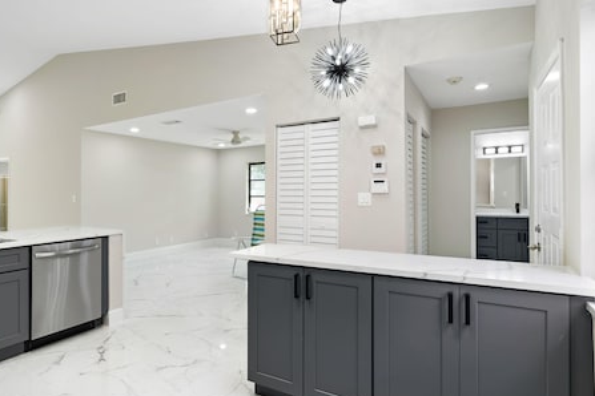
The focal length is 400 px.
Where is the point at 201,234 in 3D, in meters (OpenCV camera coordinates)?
(-2.22, 0.85, 9.03)

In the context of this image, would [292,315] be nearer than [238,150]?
Yes

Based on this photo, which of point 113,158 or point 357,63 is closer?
point 357,63

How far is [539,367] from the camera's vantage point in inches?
65.7

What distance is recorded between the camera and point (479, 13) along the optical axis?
357 centimetres

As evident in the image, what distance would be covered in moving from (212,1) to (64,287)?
2.89 meters

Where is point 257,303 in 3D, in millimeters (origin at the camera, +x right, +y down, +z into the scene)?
(-241, 623, 2328)

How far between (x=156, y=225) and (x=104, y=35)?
386 cm

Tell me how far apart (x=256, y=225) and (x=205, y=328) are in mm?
2713

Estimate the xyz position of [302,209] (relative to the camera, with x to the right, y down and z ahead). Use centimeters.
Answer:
(4, 13, 429)

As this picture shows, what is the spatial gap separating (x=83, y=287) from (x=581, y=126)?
3572mm

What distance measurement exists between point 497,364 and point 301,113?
310cm

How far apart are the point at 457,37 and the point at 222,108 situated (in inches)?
107

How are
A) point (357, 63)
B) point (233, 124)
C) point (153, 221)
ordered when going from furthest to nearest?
point (153, 221) → point (233, 124) → point (357, 63)

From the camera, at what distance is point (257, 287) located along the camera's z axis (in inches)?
91.5

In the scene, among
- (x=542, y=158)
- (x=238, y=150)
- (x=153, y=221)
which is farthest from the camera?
(x=238, y=150)

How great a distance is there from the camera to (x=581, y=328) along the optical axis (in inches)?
63.8

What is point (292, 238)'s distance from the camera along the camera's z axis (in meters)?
4.34

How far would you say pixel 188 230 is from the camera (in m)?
8.61

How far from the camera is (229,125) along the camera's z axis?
6.29 m

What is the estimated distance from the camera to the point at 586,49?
1.84m

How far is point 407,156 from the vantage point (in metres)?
4.14

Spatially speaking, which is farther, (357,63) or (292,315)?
(357,63)
